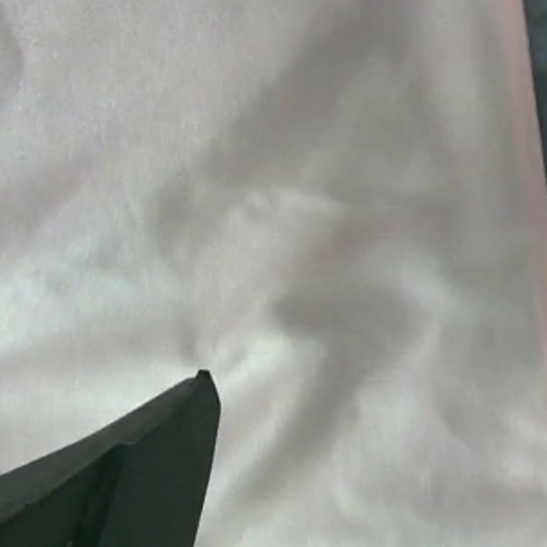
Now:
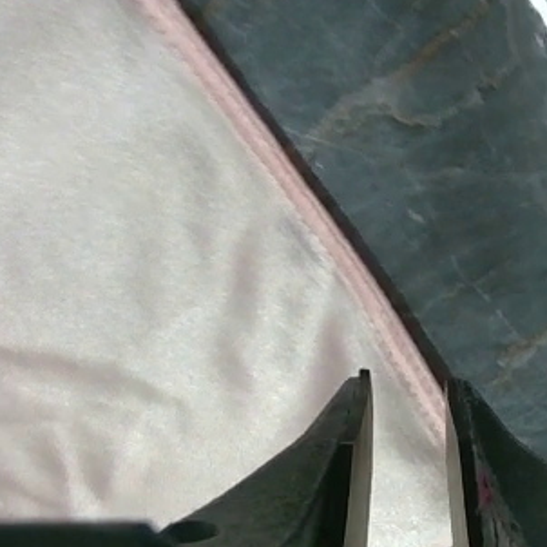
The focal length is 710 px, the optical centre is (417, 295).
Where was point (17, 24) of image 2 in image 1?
[470, 490]
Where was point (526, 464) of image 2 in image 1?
on the gripper
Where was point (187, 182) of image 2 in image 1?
out of view
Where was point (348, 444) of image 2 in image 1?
on the gripper
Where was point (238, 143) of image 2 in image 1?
out of view
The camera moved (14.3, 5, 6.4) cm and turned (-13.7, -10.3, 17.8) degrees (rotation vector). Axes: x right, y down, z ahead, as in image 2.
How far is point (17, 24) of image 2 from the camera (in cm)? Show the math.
Same point in image 1: (470, 490)
Lens distortion: too large to triangulate
Depth ≈ 14.3 cm
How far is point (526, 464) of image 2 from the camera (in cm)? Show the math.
Same point in image 1: it moves with the camera, so can't triangulate
Depth ≈ 9.7 cm
